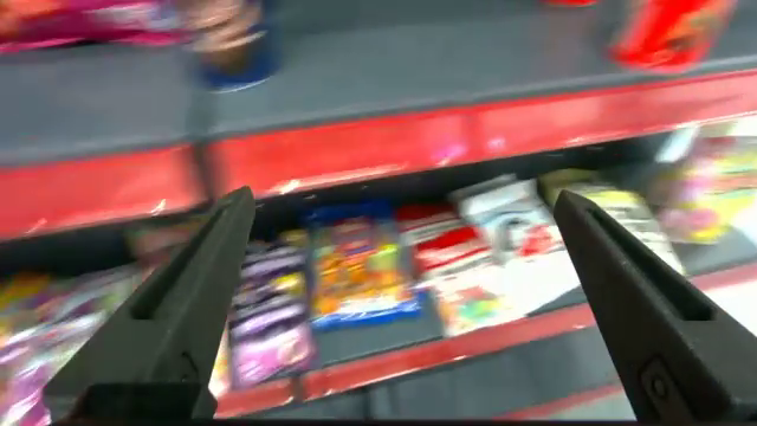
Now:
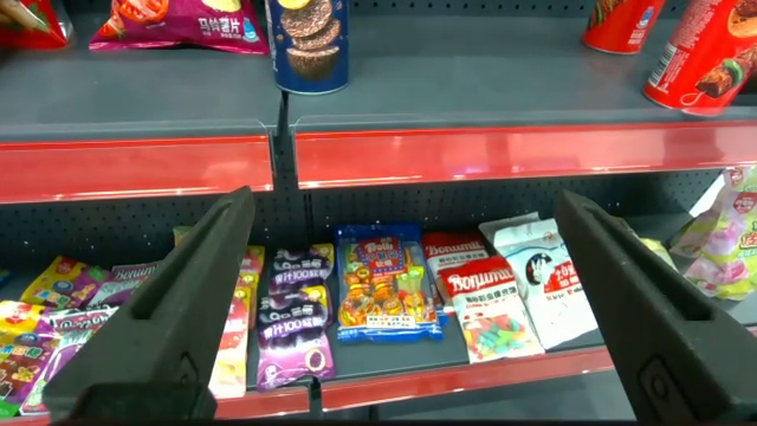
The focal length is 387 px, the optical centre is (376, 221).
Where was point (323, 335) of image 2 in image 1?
[301, 324]
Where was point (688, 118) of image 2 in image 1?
[648, 79]
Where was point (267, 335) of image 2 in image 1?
[245, 330]
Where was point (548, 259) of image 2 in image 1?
[523, 223]
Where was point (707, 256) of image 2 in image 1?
[679, 204]
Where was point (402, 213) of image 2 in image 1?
[372, 189]
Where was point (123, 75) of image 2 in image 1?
[17, 82]
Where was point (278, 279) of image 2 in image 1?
[249, 272]
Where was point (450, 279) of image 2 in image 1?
[424, 254]
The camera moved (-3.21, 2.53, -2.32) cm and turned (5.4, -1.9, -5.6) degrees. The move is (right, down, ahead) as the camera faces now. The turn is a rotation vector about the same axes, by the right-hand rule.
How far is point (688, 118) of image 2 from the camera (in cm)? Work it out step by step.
Same point in image 1: (648, 79)
Lens distortion: small
With the camera's turn undone = (648, 79) rotated by (-5.4, 1.9, 5.6) degrees = (671, 144)
Shift in y = 144 - 118 = 26 px
Pixels from centre = 144 - 221 = -77 px
Depth = (focal length × move down - pixels from centre × move ahead) / shift = (387 × 2.53 - (-77) × (-2.32)) / 26 = (979.11 - 178.64) / 26 = 800.47 / 26 = 30.8 cm
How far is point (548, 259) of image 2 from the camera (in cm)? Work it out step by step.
Same point in image 1: (523, 223)
Lens distortion: small
With the camera's turn undone = (523, 223) rotated by (-5.4, 1.9, 5.6) degrees = (536, 275)
Shift in y = 275 - 259 = 16 px
Pixels from centre = 275 - 221 = 54 px
Depth = (focal length × move down - pixels from centre × move ahead) / shift = (387 × 2.53 - 54 × (-2.32)) / 16 = (979.11 - (-125.28)) / 16 = 1104.39 / 16 = 69.0 cm
